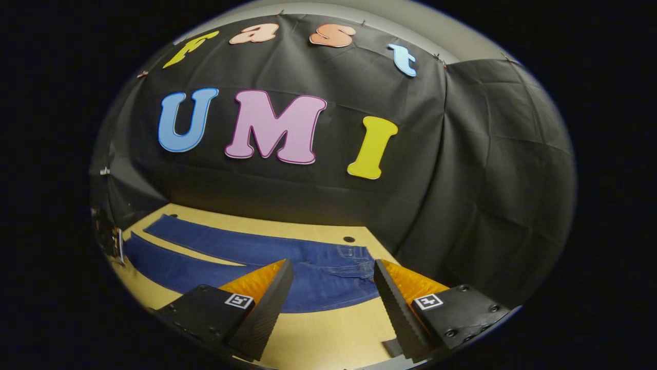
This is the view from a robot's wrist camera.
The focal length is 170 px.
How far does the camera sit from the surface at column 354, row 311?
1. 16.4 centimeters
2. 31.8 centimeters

2.

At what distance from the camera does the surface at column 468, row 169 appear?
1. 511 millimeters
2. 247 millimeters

1.

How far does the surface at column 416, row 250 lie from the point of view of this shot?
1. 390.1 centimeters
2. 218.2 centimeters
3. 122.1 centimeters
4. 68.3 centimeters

4.

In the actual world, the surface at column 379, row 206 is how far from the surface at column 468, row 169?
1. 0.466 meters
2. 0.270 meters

1.

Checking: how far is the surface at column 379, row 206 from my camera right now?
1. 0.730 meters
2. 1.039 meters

1.

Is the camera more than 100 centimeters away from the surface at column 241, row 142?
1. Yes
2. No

2.

